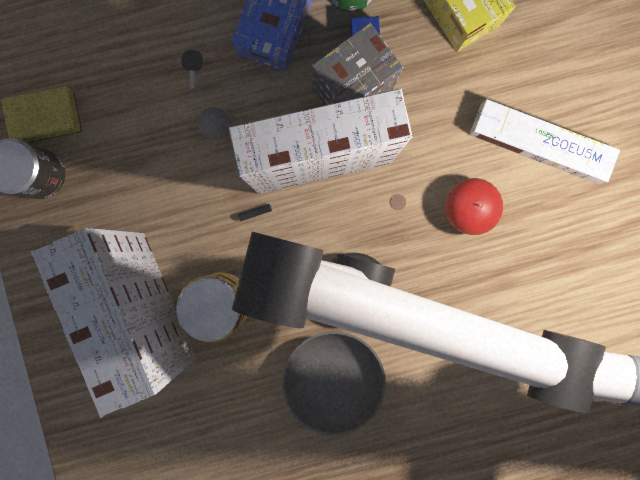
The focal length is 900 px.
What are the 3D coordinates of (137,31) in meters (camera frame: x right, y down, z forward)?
(-0.241, -0.275, 1.181)

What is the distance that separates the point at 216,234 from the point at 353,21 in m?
0.327

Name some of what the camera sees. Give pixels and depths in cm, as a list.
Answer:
- can (29, 170): 105.7 cm

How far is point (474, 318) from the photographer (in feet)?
3.050

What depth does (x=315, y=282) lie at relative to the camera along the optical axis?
0.836 m

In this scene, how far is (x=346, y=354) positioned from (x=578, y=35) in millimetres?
519

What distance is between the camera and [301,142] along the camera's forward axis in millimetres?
890

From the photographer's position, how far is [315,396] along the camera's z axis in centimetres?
117.2

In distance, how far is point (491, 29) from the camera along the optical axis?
1.163m

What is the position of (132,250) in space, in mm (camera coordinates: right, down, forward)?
(-221, 12, 1058)

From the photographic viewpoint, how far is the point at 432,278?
1.178 metres

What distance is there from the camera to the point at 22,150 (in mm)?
1057

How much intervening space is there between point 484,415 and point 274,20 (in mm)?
575

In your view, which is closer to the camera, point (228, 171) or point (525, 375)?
point (525, 375)

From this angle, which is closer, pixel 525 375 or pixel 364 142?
pixel 364 142

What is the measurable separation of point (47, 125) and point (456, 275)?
56.2 cm

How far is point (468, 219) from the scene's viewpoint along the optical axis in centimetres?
111.6

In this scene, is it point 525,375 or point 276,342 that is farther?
point 276,342
